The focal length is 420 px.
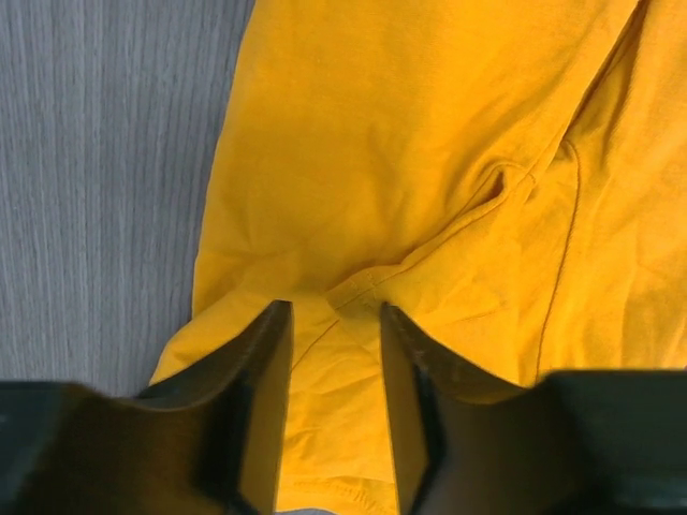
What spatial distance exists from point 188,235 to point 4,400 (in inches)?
6.00

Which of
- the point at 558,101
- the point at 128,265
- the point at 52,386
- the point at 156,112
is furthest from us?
the point at 128,265

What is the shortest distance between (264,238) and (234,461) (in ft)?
0.313

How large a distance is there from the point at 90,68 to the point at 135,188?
45 mm

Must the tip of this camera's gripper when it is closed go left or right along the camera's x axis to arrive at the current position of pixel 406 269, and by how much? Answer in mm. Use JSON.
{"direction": "right", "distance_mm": 25}

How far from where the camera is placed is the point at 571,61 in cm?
12.3

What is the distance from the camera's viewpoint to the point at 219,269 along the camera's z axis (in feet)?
0.565

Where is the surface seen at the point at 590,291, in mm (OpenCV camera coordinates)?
(97, 12, 164)

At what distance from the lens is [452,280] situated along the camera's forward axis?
5.89 inches

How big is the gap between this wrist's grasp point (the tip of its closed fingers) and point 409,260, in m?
0.032

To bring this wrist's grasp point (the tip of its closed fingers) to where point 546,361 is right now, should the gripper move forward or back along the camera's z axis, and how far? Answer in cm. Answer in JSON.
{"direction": "forward", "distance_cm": 2.9}

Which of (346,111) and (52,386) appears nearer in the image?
(52,386)

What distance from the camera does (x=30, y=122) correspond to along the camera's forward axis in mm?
161

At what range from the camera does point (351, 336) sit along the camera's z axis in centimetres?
17.2

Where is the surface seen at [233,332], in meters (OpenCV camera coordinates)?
(-0.046, 0.030, 0.174)

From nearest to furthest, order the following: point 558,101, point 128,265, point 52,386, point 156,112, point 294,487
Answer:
point 52,386 < point 558,101 < point 156,112 < point 128,265 < point 294,487

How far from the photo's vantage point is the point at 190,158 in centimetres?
16.3

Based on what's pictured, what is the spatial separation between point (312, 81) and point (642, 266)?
0.139 m

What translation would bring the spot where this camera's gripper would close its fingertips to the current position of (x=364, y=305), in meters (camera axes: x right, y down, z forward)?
(0.011, -0.001, 0.009)

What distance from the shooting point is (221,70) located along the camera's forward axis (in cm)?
14.7

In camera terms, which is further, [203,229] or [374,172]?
[203,229]

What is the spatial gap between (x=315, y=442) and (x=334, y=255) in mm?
114

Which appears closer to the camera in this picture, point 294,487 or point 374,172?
point 374,172

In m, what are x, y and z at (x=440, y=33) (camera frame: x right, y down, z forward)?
(0.028, -0.066, 0.122)

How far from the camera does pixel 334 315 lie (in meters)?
0.166

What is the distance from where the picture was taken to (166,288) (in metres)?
0.193

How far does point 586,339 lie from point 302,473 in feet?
0.515
